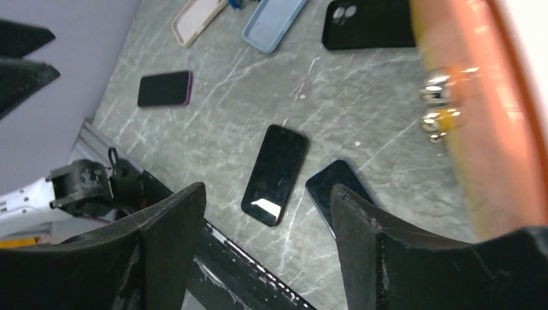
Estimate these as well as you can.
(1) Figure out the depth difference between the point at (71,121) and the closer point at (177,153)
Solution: 0.147 m
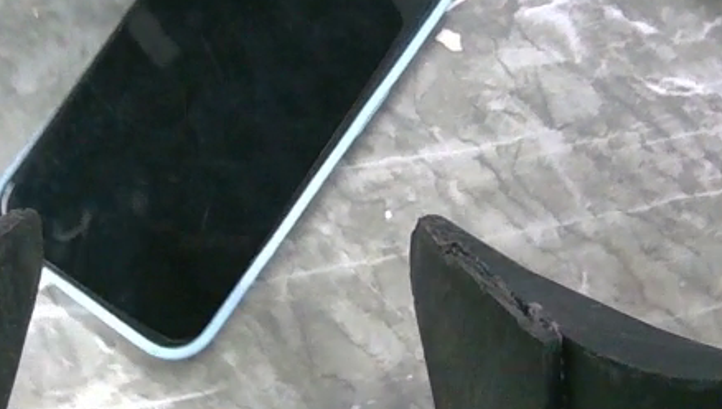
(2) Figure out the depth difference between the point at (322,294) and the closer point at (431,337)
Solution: 0.082 m
